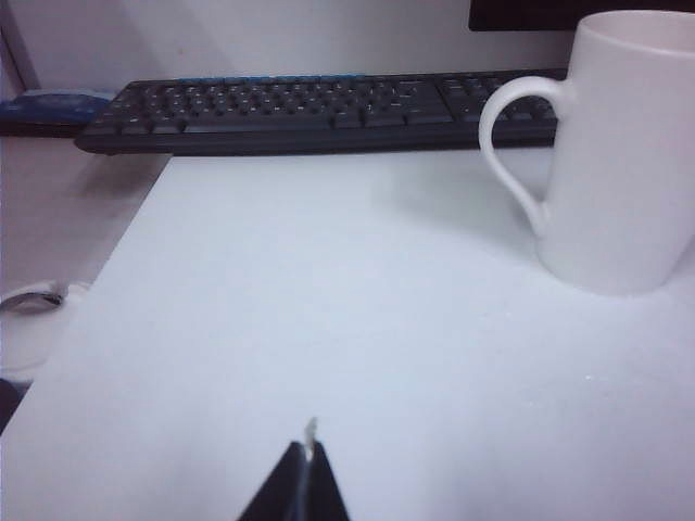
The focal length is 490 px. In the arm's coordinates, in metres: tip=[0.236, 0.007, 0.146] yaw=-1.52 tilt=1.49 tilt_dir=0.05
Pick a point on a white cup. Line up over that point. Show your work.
White cup: at (619, 151)
Where the gripper would land: below the picture
Gap right in the picture ≈ 0.123 m
Gap up in the picture ≈ 0.151 m
Picture right, in the arm's axes = (cos(yaw), sin(yaw)) = (cos(-1.52), sin(-1.52)) = (0.051, -0.999)
Picture up, in the arm's axes = (-sin(yaw), cos(yaw)) = (0.999, 0.051)
Move = gap right · picture right + gap up · picture up = 0.123 · (0.051, -0.999) + 0.151 · (0.999, 0.051) = (0.157, -0.115) m
Target = tip + move = (0.236, 0.007) + (0.157, -0.115) = (0.393, -0.108) m
Distance to move = √(0.157² + (-0.115)²) = 0.195 m
Lined up to begin with (within 0.02 m)? 0.195 ≥ 0.02, so no
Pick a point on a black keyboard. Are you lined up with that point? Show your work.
Black keyboard: at (314, 110)
Where the gripper would land: below the picture
Gap right in the picture ≈ -0.029 m
Gap up in the picture ≈ 0.347 m
Picture right, in the arm's axes = (cos(yaw), sin(yaw)) = (cos(-1.52), sin(-1.52)) = (0.051, -0.999)
Picture up, in the arm's axes = (-sin(yaw), cos(yaw)) = (0.999, 0.051)
Move = gap right · picture right + gap up · picture up = -0.029 · (0.051, -0.999) + 0.347 · (0.999, 0.051) = (0.345, 0.047) m
Target = tip + move = (0.236, 0.007) + (0.345, 0.047) = (0.581, 0.054) m
Distance to move = √(0.345² + 0.047²) = 0.348 m
Lined up (within 0.02 m)? 0.348 ≥ 0.02, so no
